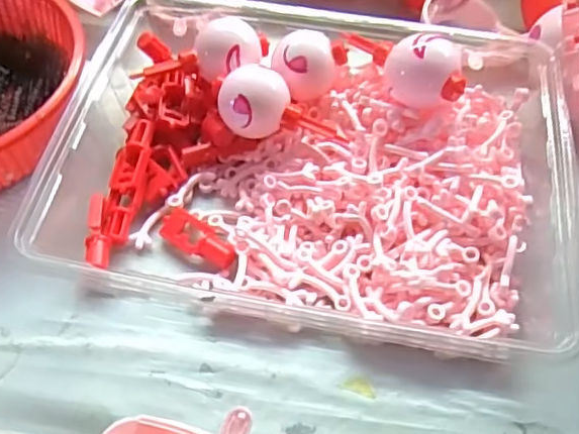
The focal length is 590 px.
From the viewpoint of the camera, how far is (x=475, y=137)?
28.4 cm

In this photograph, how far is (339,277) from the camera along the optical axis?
0.853 ft

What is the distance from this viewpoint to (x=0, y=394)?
9.48 inches

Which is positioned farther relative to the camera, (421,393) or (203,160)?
(203,160)

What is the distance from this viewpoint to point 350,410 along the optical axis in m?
0.24

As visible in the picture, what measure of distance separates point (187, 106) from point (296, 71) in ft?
0.20

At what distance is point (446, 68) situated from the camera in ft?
0.87

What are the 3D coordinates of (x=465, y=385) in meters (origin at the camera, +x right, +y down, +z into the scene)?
(0.073, 0.070, 0.247)

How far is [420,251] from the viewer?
25.4 cm

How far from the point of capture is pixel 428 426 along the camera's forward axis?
0.781ft

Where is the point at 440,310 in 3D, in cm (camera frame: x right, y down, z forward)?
(6.3, 3.9, 24.6)

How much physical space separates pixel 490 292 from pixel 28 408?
0.20 meters

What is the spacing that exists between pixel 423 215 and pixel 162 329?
12.6 cm

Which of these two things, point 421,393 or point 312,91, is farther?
point 312,91

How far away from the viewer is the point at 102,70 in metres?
0.28

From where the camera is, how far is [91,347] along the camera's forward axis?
0.820ft

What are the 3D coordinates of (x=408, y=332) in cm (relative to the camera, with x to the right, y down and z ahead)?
(4.8, 4.7, 24.0)

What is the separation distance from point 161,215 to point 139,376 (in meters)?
0.08

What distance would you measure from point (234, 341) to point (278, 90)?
11.8 cm

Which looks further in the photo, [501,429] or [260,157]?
[260,157]

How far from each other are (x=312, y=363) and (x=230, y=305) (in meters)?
0.04
